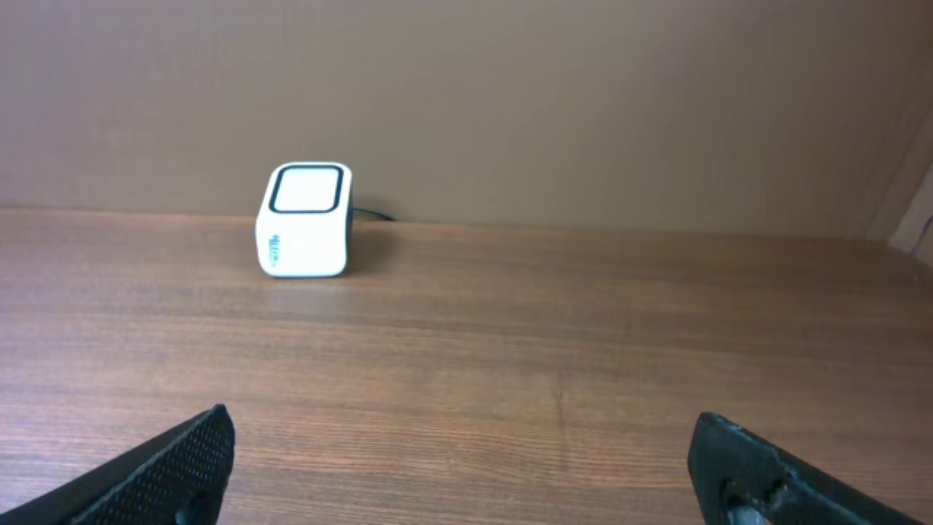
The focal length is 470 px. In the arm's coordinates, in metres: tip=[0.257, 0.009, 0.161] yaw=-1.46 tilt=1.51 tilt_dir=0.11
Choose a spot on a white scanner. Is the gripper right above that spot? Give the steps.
White scanner: at (306, 212)
Where the gripper would land: below the image
Error right in the image ≈ -0.158 m
Error up in the image ≈ 0.383 m
Image right, in the arm's axes = (cos(yaw), sin(yaw)) = (cos(-1.46), sin(-1.46)) = (0.111, -0.994)
Image up, in the arm's axes = (-sin(yaw), cos(yaw)) = (0.994, 0.111)
Move = error right × image right + error up × image up = -0.158 × (0.111, -0.994) + 0.383 × (0.994, 0.111) = (0.363, 0.200) m
Target = tip + move = (0.257, 0.009) + (0.363, 0.200) = (0.620, 0.209) m
Distance to move = √(0.363² + 0.200²) = 0.414 m
Lined up (within 0.02 m)? 0.414 ≥ 0.02, so no
